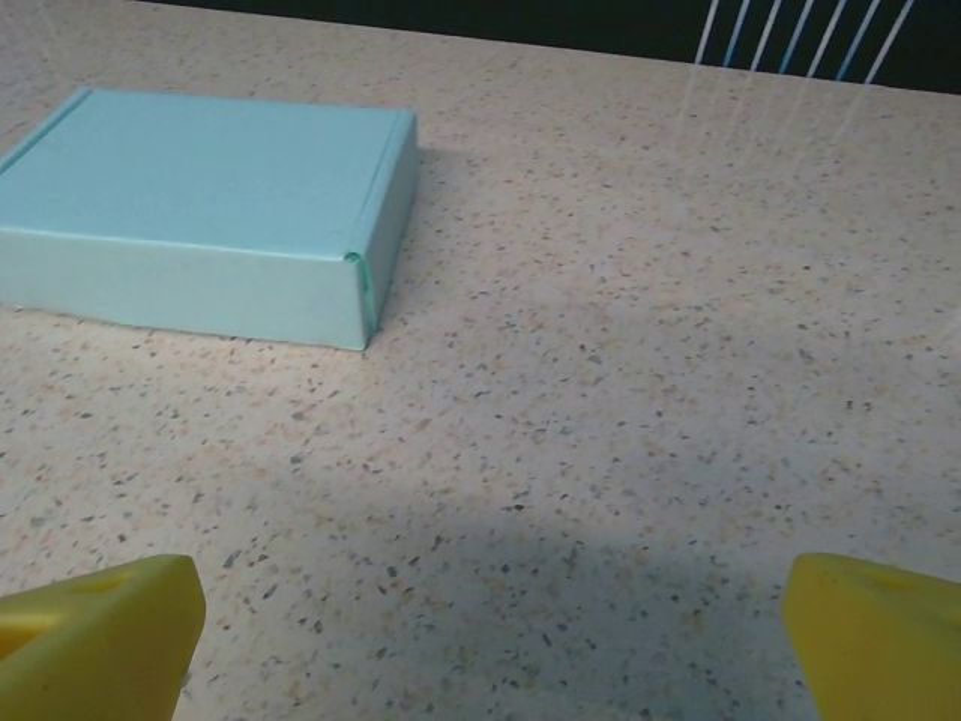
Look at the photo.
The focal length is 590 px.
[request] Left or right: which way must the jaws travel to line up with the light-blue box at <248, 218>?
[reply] left
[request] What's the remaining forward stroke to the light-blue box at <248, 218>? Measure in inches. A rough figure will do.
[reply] 6 inches
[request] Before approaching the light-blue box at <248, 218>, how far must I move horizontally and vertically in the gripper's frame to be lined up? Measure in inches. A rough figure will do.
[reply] left by 3 inches, up by 1 inch
